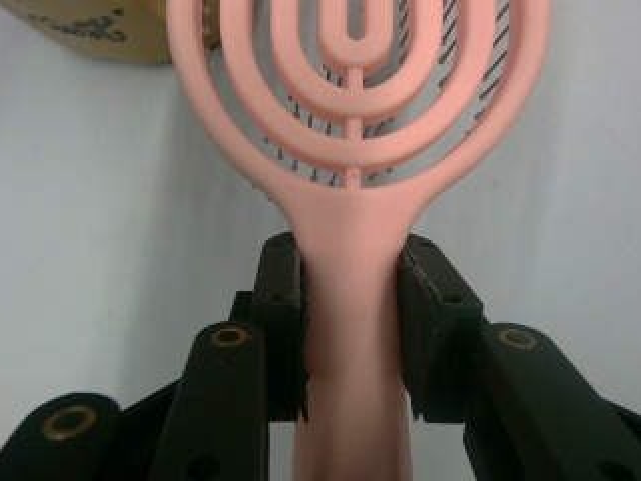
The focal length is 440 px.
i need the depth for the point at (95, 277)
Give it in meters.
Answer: 0.168 meters
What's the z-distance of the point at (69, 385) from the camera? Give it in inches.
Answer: 6.6 inches
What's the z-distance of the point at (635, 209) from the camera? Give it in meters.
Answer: 0.139 meters
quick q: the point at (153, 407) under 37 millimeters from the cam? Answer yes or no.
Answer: no
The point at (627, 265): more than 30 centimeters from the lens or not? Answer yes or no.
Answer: no
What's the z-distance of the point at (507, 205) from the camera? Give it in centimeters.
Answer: 14.5 centimeters
